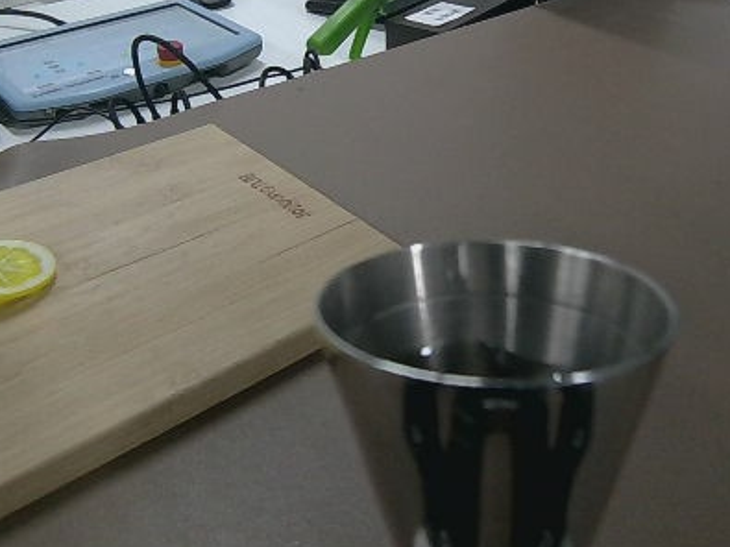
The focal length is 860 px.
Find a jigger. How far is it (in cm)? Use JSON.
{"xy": [494, 363], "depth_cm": 13.3}
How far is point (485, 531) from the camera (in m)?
0.102
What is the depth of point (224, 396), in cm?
39.6
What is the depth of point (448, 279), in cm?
13.5
